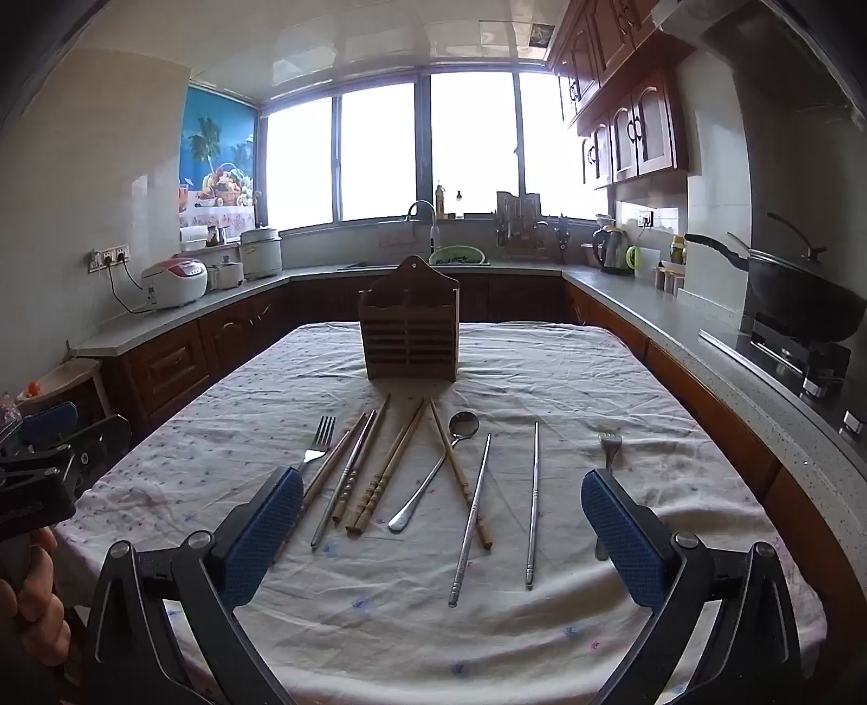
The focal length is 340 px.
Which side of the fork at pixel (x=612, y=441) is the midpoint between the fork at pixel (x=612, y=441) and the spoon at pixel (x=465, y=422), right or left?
Left
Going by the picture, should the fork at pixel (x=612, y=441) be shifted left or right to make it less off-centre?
Left
